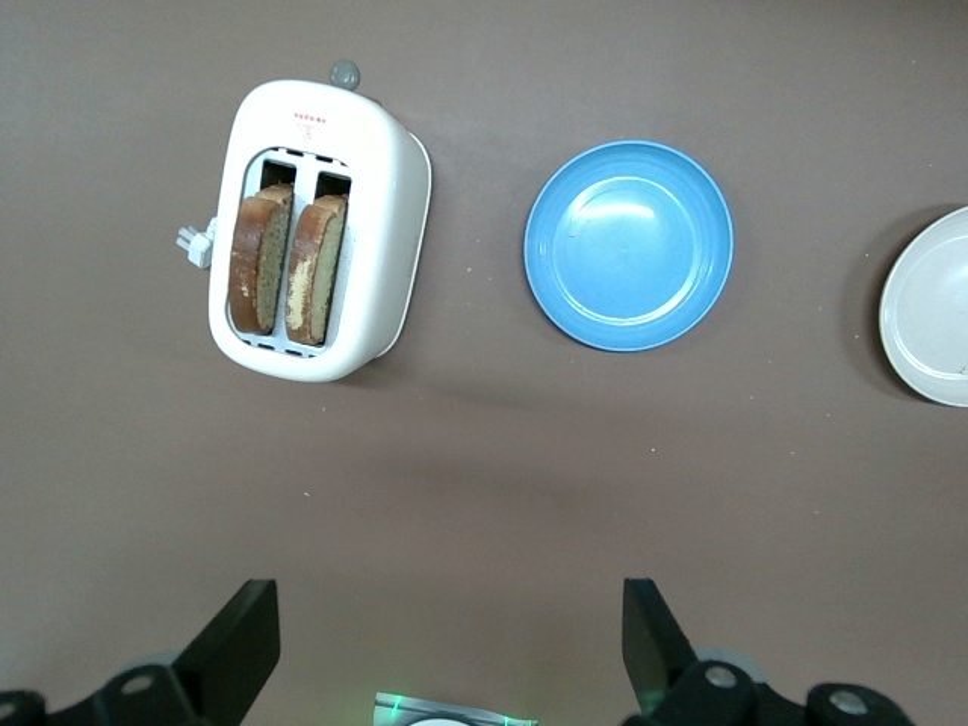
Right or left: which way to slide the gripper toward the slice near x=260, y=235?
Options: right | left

left

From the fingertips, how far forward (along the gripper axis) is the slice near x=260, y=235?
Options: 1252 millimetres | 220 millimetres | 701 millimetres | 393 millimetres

220 millimetres

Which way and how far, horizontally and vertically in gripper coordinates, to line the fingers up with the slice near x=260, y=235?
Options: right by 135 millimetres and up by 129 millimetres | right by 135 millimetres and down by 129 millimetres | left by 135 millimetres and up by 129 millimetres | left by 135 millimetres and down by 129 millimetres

left by 135 millimetres and up by 129 millimetres

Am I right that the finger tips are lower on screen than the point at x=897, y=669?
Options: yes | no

no

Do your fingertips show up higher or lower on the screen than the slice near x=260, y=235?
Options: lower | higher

lower

